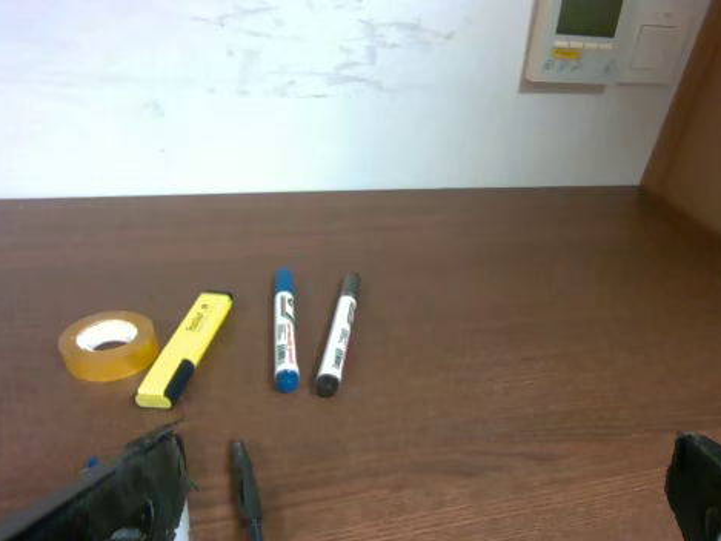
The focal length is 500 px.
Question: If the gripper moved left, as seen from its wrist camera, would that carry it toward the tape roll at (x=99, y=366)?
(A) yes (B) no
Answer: A

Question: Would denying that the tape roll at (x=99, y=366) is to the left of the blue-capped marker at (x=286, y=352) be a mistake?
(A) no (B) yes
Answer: B

